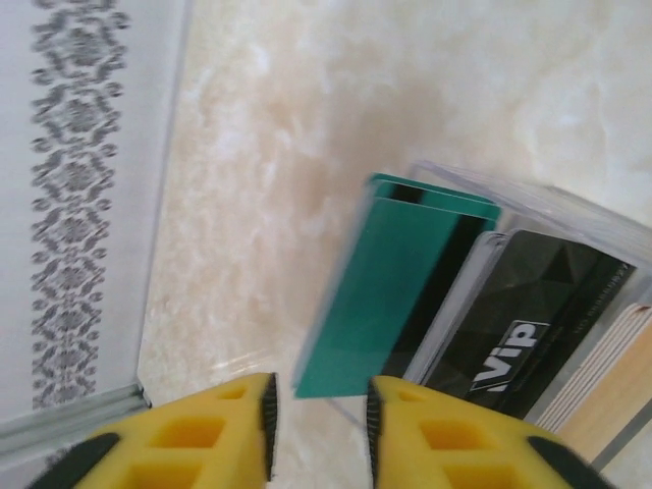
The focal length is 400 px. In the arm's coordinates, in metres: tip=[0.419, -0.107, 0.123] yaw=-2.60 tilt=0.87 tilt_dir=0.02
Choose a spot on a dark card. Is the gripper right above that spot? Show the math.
Dark card: at (520, 326)
Going straight down, the gripper lands at: (422, 353)
Gap right in the picture: about 0.021 m
Gap up in the picture: about 0.008 m
Picture right, in the arm's axes = (cos(yaw), sin(yaw)) = (cos(-2.60), sin(-2.60)) = (-0.857, -0.516)
Picture up, in the arm's axes = (-sin(yaw), cos(yaw)) = (0.516, -0.857)
Move = gap right * picture right + gap up * picture up = 0.021 * (-0.857, -0.516) + 0.008 * (0.516, -0.857) = (-0.014, -0.018) m
Target = tip + move = (0.419, -0.107) + (-0.014, -0.018) = (0.405, -0.125) m
Length of the move = sqrt((-0.014)^2 + (-0.018)^2) = 0.023 m
Lined up (within 0.02 m)? 0.023 >= 0.02, so no
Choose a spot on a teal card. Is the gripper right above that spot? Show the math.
Teal card: at (391, 295)
Going straight down, the gripper lands at: (422, 353)
Gap right in the picture: about -0.017 m
Gap up in the picture: about 0.015 m
Picture right, in the arm's axes = (cos(yaw), sin(yaw)) = (cos(-2.60), sin(-2.60)) = (-0.857, -0.516)
Picture up, in the arm's axes = (-sin(yaw), cos(yaw)) = (0.516, -0.857)
Move = gap right * picture right + gap up * picture up = -0.017 * (-0.857, -0.516) + 0.015 * (0.516, -0.857) = (0.022, -0.004) m
Target = tip + move = (0.419, -0.107) + (0.022, -0.004) = (0.441, -0.111) m
Length of the move = sqrt(0.022^2 + (-0.004)^2) = 0.022 m
Lined up (within 0.02 m)? 0.022 >= 0.02, so no
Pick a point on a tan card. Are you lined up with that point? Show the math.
Tan card: at (612, 391)
Going straight down, the gripper lands at: (422, 353)
Gap right in the picture: about 0.045 m
Gap up in the picture: about -0.004 m
Picture right, in the arm's axes = (cos(yaw), sin(yaw)) = (cos(-2.60), sin(-2.60)) = (-0.857, -0.516)
Picture up, in the arm's axes = (-sin(yaw), cos(yaw)) = (0.516, -0.857)
Move = gap right * picture right + gap up * picture up = 0.045 * (-0.857, -0.516) + (-0.004) * (0.516, -0.857) = (-0.041, -0.020) m
Target = tip + move = (0.419, -0.107) + (-0.041, -0.020) = (0.378, -0.127) m
Length of the move = sqrt((-0.041)^2 + (-0.020)^2) = 0.046 m
Lined up (within 0.02 m)? 0.046 >= 0.02, so no
